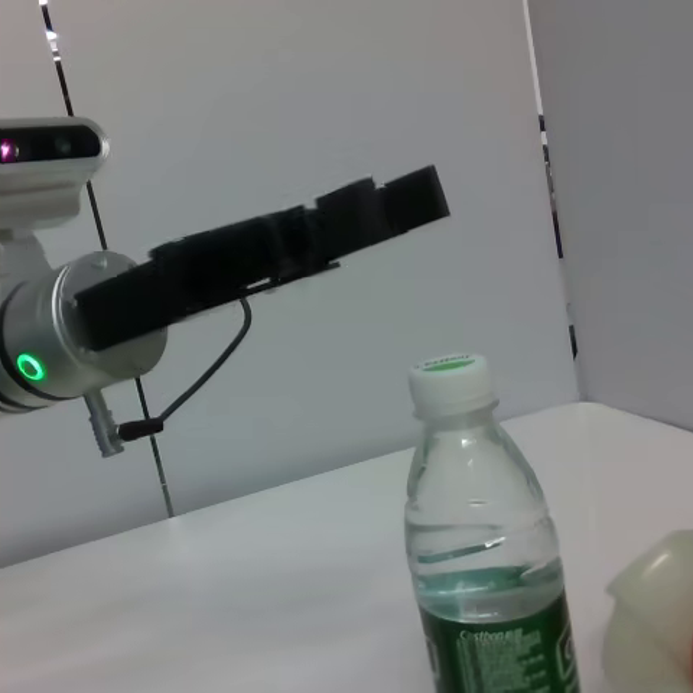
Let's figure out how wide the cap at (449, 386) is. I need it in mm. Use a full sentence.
The real-world width of the cap at (449, 386) is close to 30 millimeters.

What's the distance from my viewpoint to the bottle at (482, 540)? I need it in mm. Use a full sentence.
The bottle at (482, 540) has a depth from the camera of 335 millimeters.

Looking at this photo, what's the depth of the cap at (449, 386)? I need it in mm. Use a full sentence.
The cap at (449, 386) appears at a camera distance of 329 millimeters.

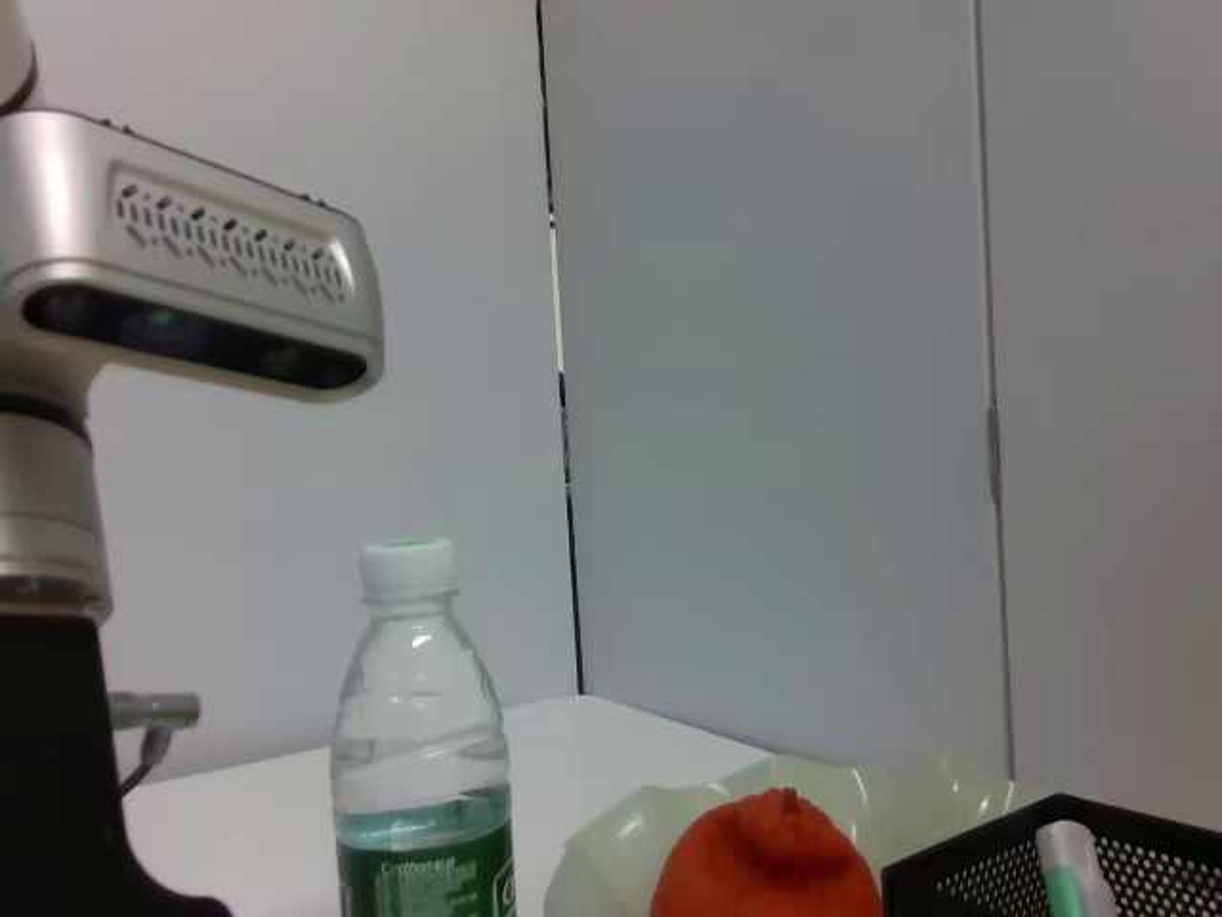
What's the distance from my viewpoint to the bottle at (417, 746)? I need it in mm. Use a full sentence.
The bottle at (417, 746) has a depth from the camera of 379 millimeters.

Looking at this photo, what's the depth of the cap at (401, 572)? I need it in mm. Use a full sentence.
The cap at (401, 572) appears at a camera distance of 381 millimeters.

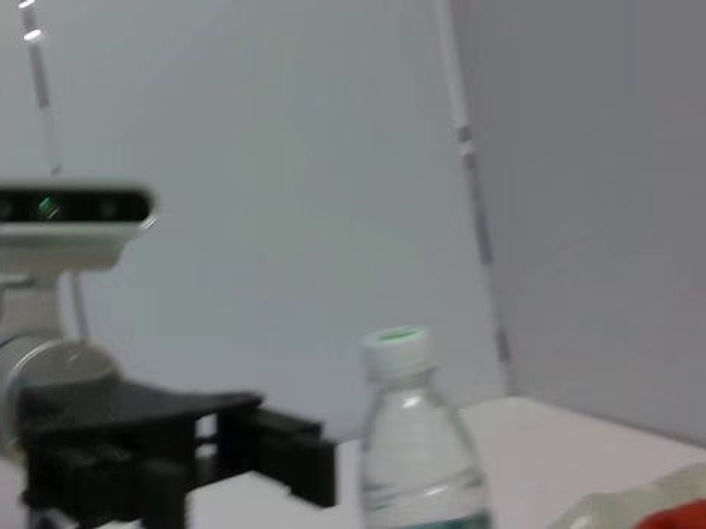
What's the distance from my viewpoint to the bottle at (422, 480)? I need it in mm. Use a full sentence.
The bottle at (422, 480) has a depth from the camera of 413 millimeters.

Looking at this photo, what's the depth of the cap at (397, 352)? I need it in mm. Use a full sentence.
The cap at (397, 352) appears at a camera distance of 418 millimeters.

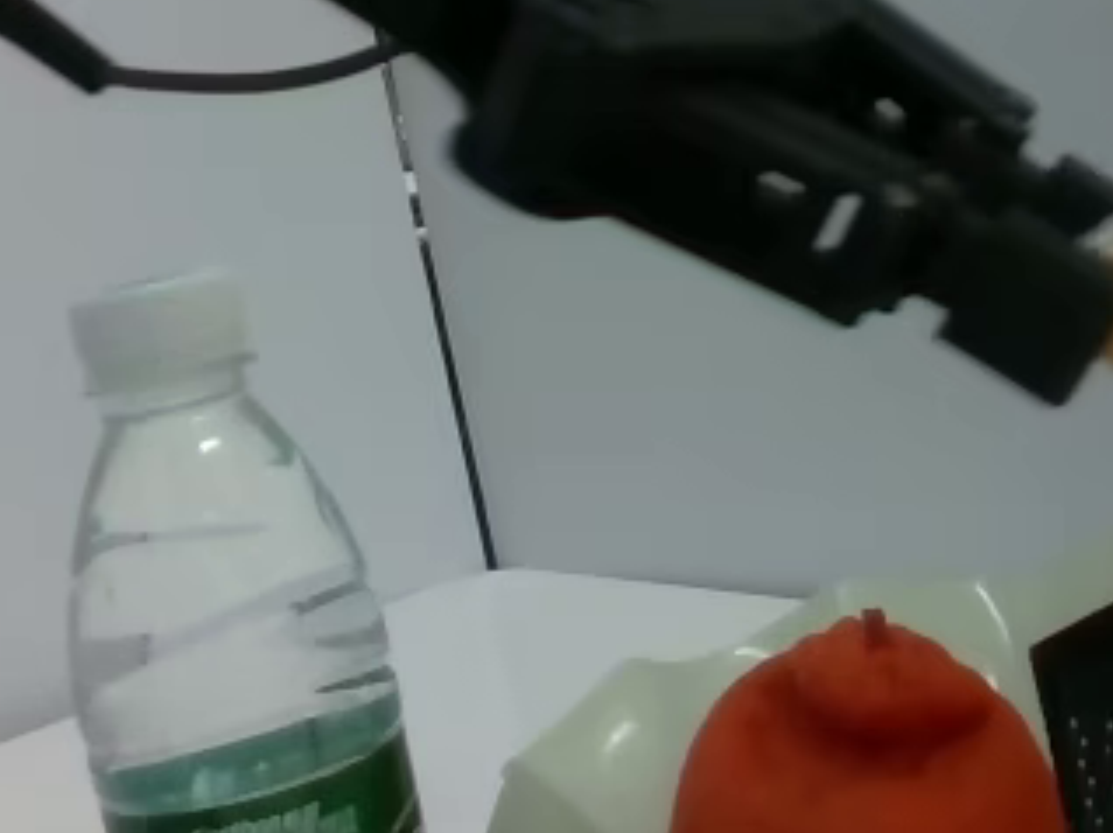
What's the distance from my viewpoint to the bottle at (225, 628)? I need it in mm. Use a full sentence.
The bottle at (225, 628) has a depth from the camera of 396 millimeters.

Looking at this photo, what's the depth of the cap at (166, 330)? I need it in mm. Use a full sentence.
The cap at (166, 330) appears at a camera distance of 399 millimeters.

